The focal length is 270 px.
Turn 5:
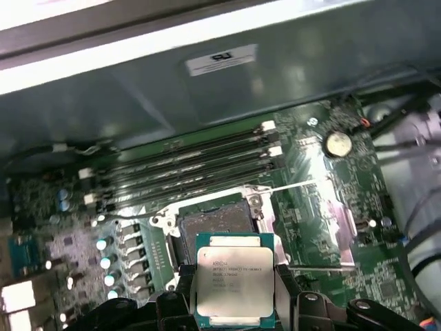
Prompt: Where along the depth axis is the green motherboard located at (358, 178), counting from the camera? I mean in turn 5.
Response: 8.8 inches

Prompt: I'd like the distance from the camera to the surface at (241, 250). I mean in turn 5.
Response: 6.0 inches

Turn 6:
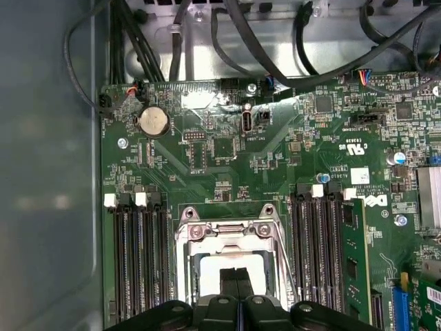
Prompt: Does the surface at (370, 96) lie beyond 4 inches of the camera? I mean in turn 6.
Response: yes

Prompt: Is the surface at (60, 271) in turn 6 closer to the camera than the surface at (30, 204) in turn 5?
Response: yes

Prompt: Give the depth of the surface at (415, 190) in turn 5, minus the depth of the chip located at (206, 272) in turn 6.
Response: 2.1 inches

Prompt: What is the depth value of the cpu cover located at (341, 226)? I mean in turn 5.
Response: 8.7 inches

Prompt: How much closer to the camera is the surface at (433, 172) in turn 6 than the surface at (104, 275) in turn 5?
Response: 1.6 inches

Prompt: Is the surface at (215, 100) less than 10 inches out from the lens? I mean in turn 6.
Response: yes

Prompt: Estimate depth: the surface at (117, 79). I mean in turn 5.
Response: 4.4 inches

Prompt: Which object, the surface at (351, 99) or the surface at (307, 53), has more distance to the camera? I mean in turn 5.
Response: the surface at (351, 99)

